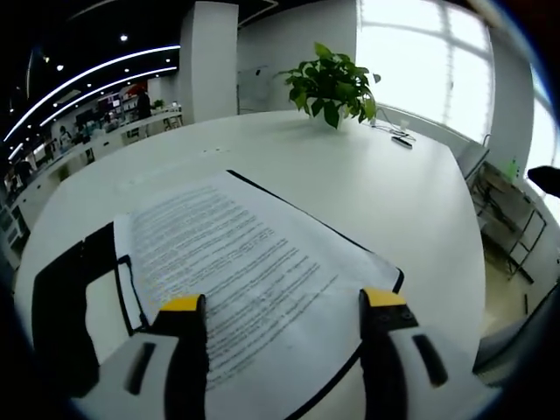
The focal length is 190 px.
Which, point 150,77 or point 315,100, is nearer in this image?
point 315,100

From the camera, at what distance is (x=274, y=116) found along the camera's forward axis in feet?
2.95

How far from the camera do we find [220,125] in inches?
28.18

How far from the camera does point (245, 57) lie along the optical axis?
2.65 m

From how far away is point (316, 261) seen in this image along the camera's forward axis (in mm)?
153

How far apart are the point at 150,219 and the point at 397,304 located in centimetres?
25.7

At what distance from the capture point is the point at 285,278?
13.9cm

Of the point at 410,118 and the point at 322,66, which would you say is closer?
the point at 322,66

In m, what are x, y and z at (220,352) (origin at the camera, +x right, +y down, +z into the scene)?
(-0.040, 0.093, 0.088)

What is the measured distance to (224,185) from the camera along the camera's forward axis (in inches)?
10.23

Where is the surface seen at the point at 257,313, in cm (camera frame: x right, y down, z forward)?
(-1.7, 7.3, 11.4)

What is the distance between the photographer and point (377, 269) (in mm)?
143

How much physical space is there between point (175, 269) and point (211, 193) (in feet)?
0.41

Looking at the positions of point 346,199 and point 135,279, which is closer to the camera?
point 135,279

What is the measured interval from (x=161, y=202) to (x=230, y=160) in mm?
185

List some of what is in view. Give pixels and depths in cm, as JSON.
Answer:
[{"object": "page", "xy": [255, 254], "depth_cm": 15.8}]

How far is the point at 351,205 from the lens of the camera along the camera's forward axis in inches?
9.81

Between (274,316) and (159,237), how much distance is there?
146 millimetres
